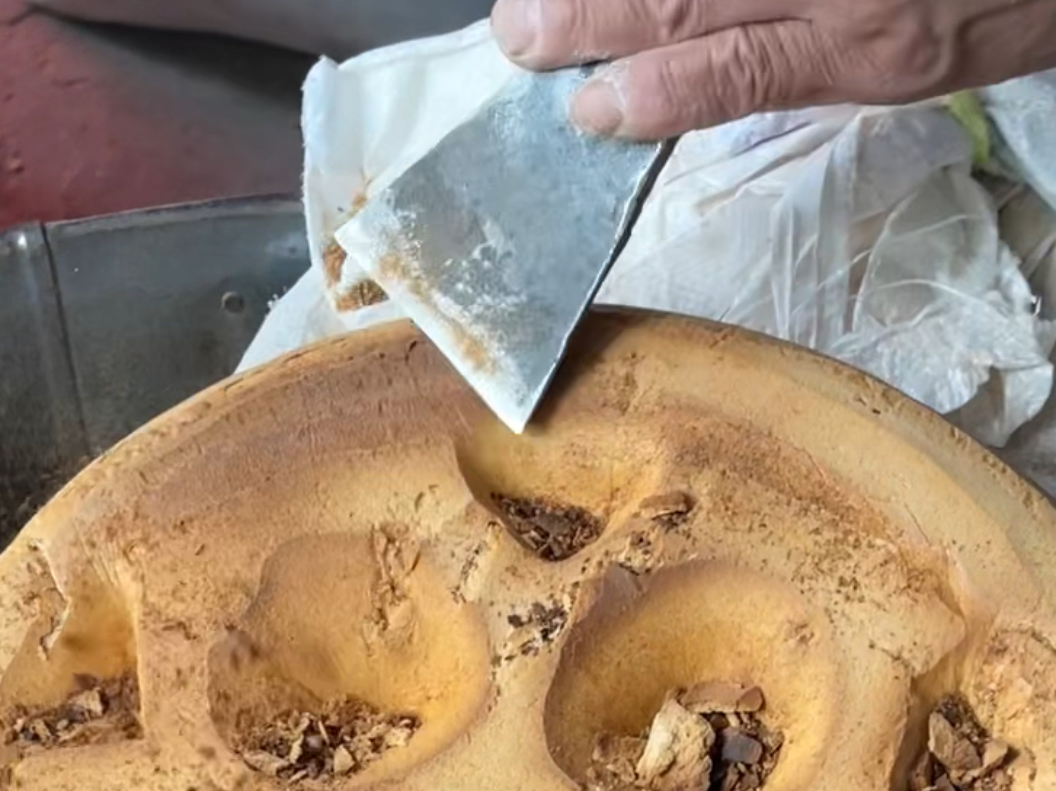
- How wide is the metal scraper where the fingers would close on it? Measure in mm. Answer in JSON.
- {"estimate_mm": 61}
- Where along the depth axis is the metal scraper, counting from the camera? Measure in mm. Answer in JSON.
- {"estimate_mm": 662}
